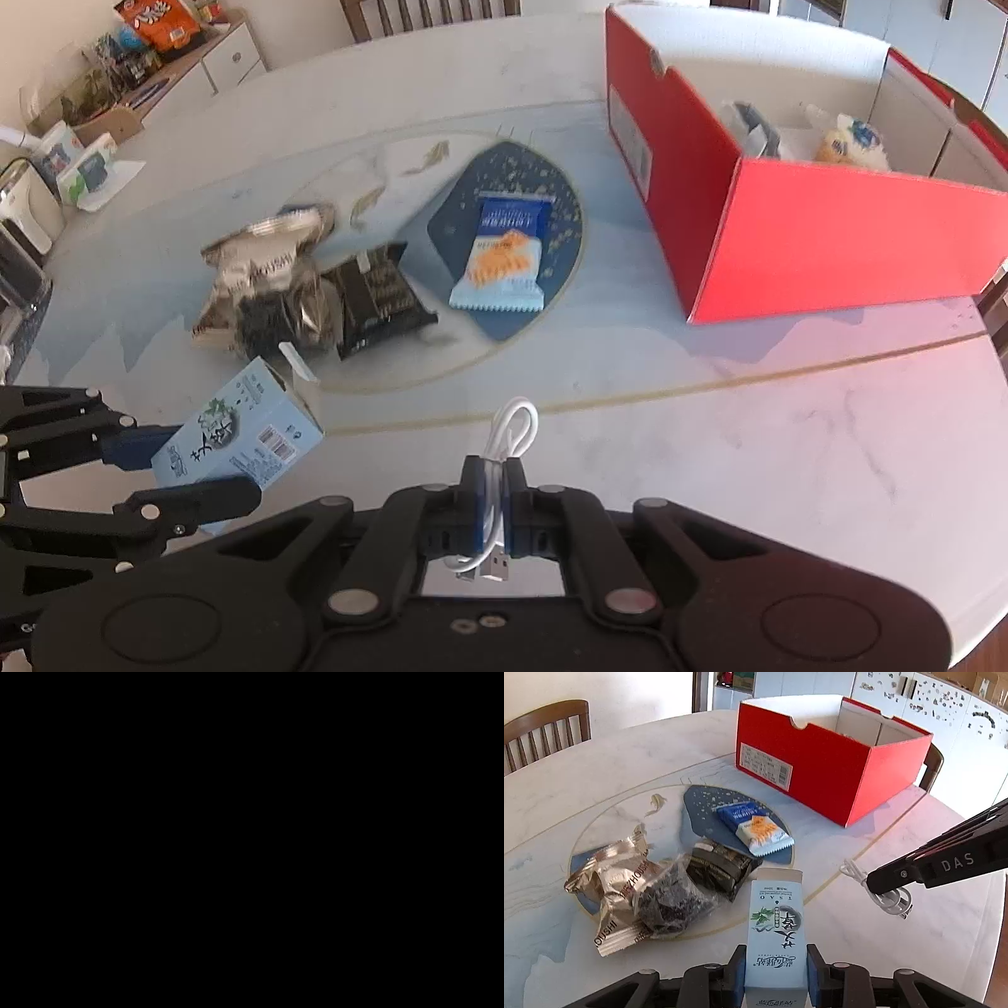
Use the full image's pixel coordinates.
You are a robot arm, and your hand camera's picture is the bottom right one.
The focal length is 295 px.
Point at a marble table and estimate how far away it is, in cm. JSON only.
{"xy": [542, 808], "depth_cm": 33.5}
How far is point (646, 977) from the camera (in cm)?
8.8
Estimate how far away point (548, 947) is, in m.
0.201
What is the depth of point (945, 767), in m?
1.651
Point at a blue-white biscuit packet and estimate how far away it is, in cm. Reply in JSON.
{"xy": [757, 825], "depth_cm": 31.6}
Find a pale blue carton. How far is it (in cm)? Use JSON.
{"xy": [775, 934], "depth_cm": 13.8}
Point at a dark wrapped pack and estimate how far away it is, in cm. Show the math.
Pixel: (720, 867)
Opposite edges: (692, 852), (745, 880)
Apparent size = √((745 − 692)² + (880 − 852)²) = 60 px
Real size ≈ 5.3 cm
Distance = focal length × real size / apparent size = 295 × 5.3 / 60 = 26.1 cm
